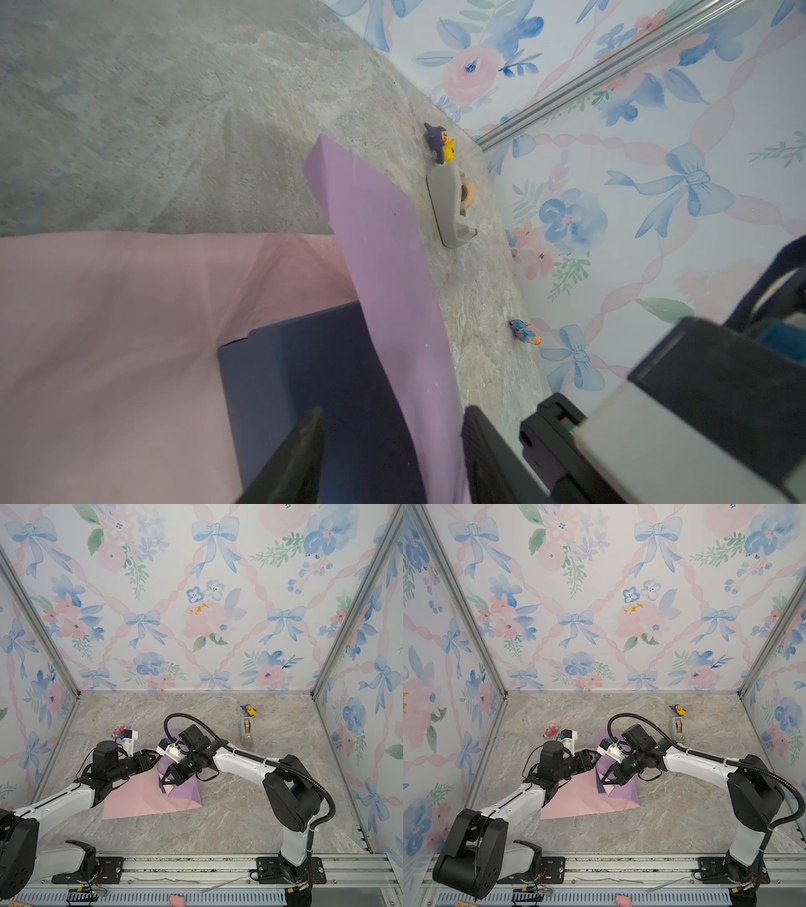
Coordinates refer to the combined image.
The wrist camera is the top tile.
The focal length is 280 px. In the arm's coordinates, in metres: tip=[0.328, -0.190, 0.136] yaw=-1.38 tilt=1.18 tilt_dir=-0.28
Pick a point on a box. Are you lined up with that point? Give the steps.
Box: pixel (306, 371)
Spot straight below the gripper: (267, 423)
Gap right in the picture ≈ -0.002 m
Gap up in the picture ≈ 0.020 m
Picture right, in the arm's axes = (cos(yaw), sin(yaw)) = (cos(-1.38), sin(-1.38)) = (0.190, -0.982)
Picture up, in the arm's axes = (-sin(yaw), cos(yaw)) = (0.982, 0.190)
Move = gap right × picture right + gap up × picture up = -0.002 × (0.190, -0.982) + 0.020 × (0.982, 0.190) = (0.019, 0.006) m
New position = tip + move = (0.328, -0.190) + (0.019, 0.006) = (0.347, -0.184) m
Distance to move = √(0.019² + 0.006²) = 0.01992 m
Lined up (within 0.02 m)? 0.01992 < 0.02, so yes
